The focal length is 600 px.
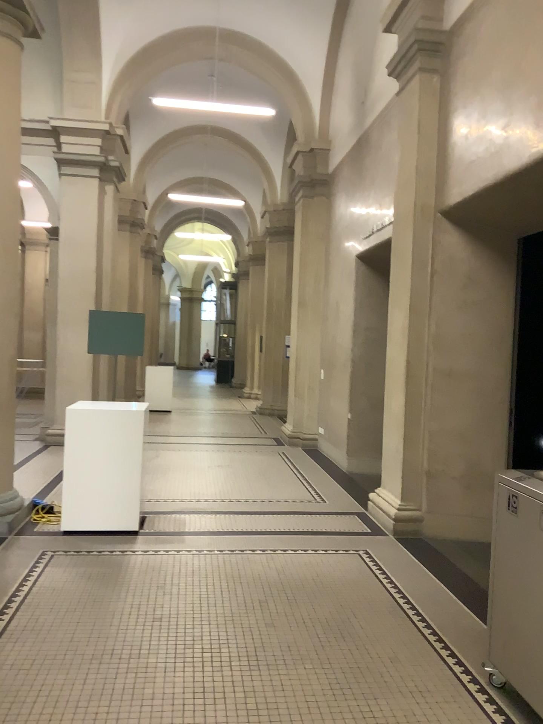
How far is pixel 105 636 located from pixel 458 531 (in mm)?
3042

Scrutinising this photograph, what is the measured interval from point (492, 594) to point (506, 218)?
9.35 feet

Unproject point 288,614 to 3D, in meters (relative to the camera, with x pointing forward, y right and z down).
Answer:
(3.48, 0.10, 1.50)

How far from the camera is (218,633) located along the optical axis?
3.20m

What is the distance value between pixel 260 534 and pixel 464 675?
7.35 ft

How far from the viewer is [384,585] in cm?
394

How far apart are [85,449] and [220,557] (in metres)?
1.41

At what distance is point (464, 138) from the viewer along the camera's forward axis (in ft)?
15.2

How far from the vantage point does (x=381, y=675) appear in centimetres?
288

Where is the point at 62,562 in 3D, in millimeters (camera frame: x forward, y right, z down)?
(4102, -1415, 1419)

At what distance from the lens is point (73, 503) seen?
4.82 metres

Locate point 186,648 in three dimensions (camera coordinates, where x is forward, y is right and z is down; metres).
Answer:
(3.04, -0.42, 1.48)

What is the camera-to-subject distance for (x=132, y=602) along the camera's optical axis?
11.6 feet

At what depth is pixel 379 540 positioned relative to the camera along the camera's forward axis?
486 cm

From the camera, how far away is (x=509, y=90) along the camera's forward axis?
3951mm

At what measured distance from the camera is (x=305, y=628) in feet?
10.9
